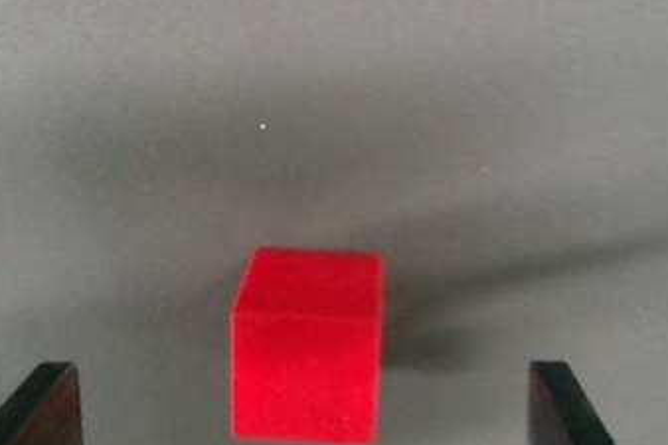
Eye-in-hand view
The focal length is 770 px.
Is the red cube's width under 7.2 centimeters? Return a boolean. true
